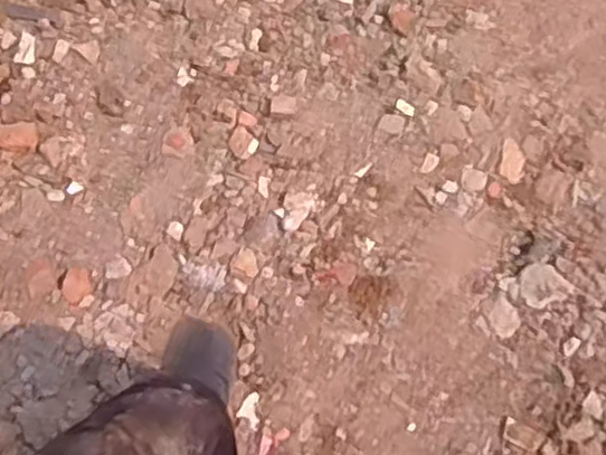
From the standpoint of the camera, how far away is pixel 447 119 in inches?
63.35

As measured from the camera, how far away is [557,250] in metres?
1.567

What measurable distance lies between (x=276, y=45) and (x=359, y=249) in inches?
18.66

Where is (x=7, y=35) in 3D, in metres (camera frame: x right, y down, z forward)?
(-0.638, -0.415, 1.538)

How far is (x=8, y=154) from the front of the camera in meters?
1.486

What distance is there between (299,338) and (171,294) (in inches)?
9.83

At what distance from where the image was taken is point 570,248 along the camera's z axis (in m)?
1.570

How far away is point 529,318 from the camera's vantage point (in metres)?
1.526

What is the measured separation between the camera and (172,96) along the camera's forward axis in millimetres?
1567

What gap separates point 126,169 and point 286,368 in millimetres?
496

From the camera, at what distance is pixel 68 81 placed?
154.4 cm

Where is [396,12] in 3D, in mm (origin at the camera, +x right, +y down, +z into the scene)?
(201, -470, 1675)

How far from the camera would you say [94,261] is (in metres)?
1.430

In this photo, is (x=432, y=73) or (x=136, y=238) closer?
(x=136, y=238)

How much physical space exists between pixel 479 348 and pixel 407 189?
31.7cm

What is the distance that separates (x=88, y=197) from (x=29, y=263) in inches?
6.85

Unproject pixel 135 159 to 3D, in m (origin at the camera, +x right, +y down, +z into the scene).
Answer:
(-0.342, -0.139, 1.524)

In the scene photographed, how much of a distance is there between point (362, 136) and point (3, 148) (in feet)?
2.421

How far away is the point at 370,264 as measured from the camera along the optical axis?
1.511m

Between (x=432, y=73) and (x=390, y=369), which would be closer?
(x=390, y=369)
